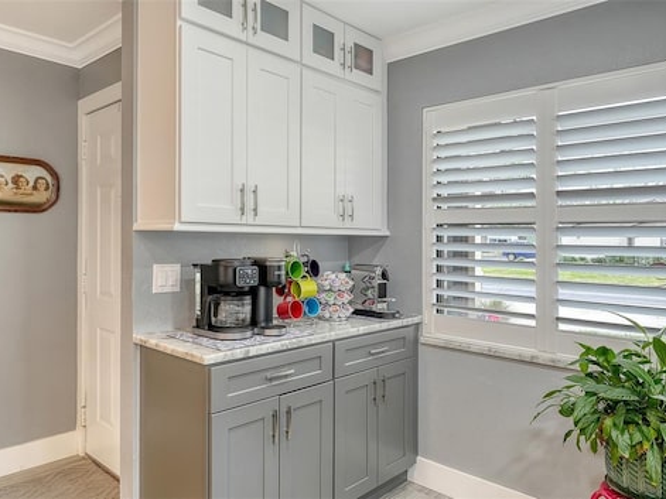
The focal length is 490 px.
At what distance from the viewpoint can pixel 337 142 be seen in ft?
8.79

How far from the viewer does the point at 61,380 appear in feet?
10.3

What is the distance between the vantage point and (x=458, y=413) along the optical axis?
265 centimetres

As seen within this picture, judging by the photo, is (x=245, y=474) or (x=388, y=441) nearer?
(x=245, y=474)

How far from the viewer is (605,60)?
7.07 ft

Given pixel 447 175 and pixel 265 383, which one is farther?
pixel 447 175

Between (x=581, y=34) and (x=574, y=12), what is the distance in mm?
116

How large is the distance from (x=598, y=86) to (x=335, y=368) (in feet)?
5.70

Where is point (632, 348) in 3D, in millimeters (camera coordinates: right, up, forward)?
(1285, -424, 2077)

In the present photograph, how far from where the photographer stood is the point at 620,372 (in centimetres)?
173

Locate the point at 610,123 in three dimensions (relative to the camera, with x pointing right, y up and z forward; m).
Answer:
(1.21, 0.55, 2.11)

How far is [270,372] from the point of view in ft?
6.66

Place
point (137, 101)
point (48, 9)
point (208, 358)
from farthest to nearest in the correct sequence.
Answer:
point (48, 9) → point (137, 101) → point (208, 358)

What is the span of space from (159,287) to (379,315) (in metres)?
1.17

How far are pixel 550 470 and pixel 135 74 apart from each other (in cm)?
265

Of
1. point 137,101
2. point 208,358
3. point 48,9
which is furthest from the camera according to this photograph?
point 48,9

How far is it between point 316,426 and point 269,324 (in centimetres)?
50

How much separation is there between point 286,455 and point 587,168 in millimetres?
1817

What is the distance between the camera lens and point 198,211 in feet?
6.70

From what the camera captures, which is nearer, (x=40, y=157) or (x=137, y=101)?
(x=137, y=101)

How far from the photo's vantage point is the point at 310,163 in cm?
253

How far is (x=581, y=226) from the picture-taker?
2201 mm

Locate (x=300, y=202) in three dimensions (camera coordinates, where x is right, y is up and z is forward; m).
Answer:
(-0.16, 0.23, 2.48)
